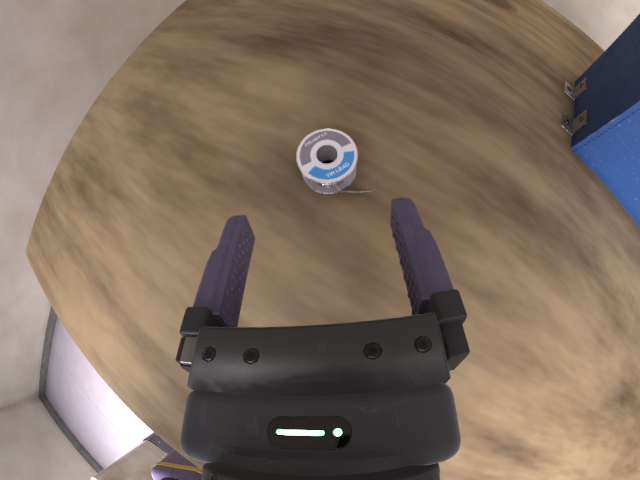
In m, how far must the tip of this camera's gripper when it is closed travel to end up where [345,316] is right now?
0.13

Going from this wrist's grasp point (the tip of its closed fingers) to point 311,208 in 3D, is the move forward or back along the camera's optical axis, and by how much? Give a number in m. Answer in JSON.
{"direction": "forward", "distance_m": 0.116}

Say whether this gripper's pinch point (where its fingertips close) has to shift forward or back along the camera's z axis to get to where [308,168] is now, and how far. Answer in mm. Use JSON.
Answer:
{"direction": "forward", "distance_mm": 89}

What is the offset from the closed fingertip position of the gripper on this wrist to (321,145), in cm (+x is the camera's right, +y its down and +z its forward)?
(0.2, -7.0, 9.1)

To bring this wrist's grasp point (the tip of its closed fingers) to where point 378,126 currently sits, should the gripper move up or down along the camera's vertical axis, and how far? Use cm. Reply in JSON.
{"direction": "up", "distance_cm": 10.4}

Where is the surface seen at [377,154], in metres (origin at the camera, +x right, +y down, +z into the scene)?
(0.055, -0.082, 0.248)

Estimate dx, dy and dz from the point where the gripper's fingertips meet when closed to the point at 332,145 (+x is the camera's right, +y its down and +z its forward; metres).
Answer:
(0.011, -0.070, 0.090)

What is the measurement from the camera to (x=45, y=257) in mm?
279

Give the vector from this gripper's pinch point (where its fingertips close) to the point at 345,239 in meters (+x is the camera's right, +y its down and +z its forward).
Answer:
(0.023, 0.010, 0.110)

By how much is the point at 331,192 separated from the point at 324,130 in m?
0.06

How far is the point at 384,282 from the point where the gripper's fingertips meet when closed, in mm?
126

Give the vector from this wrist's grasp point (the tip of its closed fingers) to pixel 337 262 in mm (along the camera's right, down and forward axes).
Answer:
(16, 30, 108)

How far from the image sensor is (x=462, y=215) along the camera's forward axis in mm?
233

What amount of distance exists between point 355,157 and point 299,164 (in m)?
0.05

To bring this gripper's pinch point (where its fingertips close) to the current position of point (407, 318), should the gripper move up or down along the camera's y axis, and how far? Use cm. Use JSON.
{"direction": "down", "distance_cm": 3.1}

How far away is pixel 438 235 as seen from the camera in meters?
0.23

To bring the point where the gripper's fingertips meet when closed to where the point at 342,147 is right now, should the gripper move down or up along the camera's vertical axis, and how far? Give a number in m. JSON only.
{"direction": "up", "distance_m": 0.068}

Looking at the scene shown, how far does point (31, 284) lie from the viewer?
41.88 inches

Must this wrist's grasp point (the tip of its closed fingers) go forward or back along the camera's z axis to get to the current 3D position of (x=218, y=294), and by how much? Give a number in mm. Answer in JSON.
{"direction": "back", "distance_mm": 36}

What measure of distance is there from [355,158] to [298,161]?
48 mm
